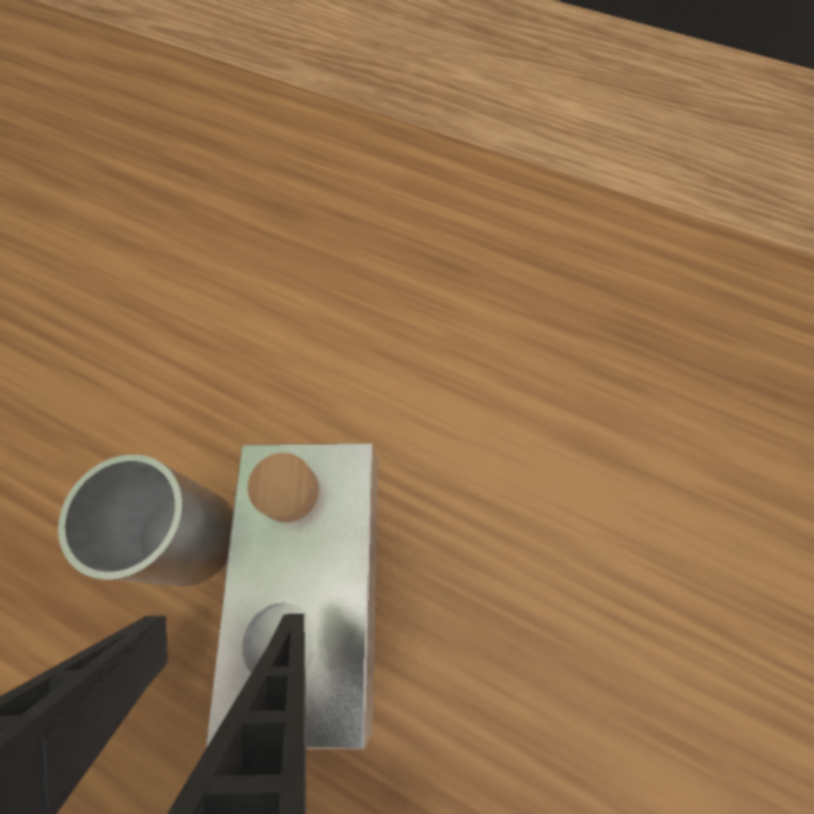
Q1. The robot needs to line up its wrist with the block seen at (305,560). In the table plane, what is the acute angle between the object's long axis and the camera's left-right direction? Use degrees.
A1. 90 degrees

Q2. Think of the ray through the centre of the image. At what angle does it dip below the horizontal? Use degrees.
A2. 69 degrees

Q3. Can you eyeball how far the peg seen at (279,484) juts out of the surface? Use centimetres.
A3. 0.9 cm

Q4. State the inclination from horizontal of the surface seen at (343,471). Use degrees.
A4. 0 degrees

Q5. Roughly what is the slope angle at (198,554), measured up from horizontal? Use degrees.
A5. 90 degrees

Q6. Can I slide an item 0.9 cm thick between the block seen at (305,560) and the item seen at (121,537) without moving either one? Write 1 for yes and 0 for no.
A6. 0

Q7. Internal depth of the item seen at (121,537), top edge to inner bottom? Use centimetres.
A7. 3.6 cm

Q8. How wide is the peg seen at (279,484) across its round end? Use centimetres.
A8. 1.8 cm

